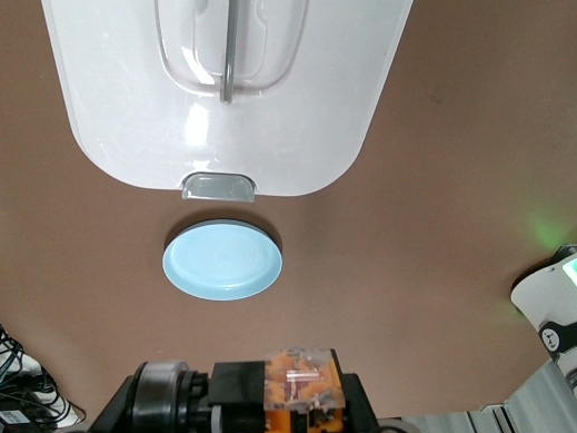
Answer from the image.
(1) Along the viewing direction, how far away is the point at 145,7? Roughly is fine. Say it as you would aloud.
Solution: Twenty-eight centimetres.
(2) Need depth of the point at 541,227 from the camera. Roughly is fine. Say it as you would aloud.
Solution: Seventy-one centimetres.
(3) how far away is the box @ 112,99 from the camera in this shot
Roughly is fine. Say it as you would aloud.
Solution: Thirty-two centimetres.
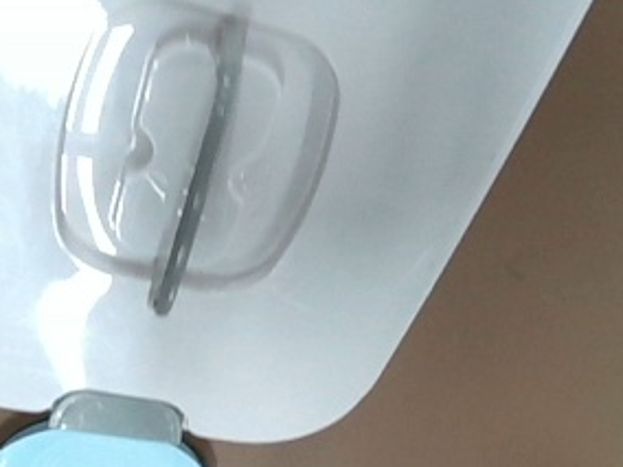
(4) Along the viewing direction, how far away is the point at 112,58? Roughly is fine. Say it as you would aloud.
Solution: Thirty centimetres.
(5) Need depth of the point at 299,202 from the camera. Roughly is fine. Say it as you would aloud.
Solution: Thirty-four centimetres.
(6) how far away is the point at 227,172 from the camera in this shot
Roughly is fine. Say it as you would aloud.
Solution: Thirty-three centimetres.
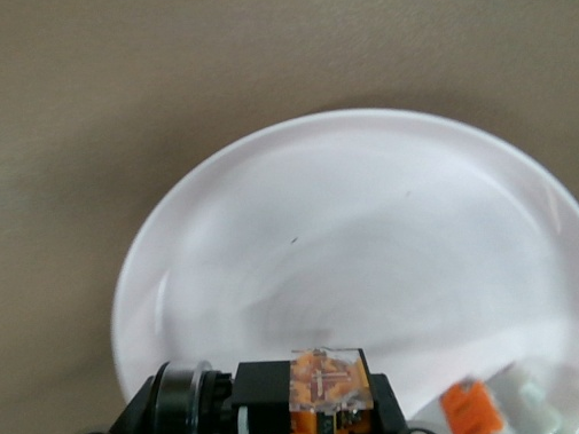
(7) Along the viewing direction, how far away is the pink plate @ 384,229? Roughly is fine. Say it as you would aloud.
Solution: Seventeen centimetres.
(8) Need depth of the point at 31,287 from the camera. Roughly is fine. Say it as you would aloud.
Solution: Nineteen centimetres.
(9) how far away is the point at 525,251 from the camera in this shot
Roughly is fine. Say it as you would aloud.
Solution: Sixteen centimetres.
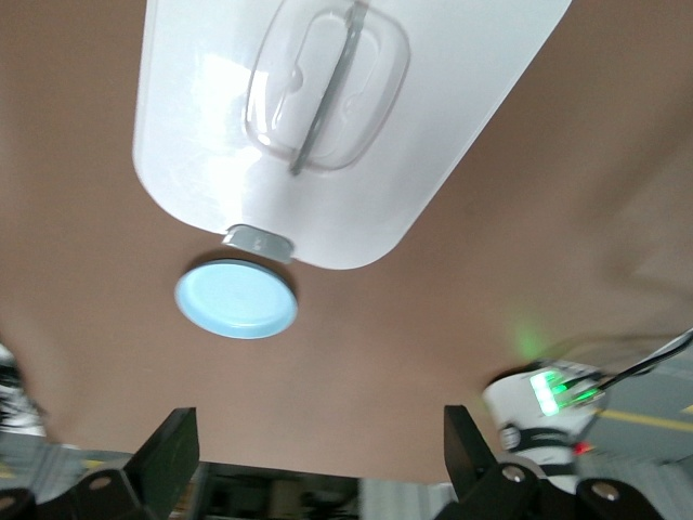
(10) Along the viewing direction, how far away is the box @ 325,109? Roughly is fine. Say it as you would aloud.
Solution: Thirty centimetres.
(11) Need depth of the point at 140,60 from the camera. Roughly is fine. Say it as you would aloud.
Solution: Forty-two centimetres.
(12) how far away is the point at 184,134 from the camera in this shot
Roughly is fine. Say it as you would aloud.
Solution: Thirty-two centimetres.
